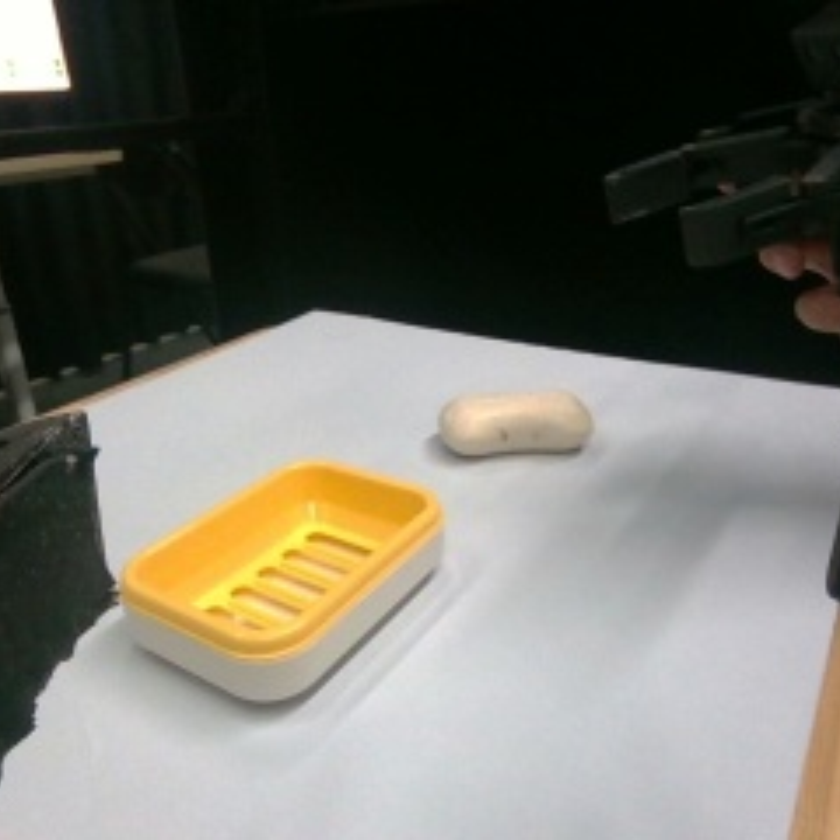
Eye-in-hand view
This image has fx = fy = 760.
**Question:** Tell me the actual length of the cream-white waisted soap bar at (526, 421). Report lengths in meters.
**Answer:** ~0.091 m

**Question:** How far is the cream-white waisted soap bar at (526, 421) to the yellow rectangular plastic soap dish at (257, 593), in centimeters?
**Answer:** ~20.1 cm

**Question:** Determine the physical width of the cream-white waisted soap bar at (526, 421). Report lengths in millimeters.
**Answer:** ~34 mm

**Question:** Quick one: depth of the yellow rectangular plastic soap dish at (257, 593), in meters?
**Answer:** ~0.338 m

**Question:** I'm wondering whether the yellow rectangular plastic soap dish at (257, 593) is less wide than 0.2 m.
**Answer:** yep

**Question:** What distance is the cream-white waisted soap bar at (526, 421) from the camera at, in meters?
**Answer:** ~0.460 m

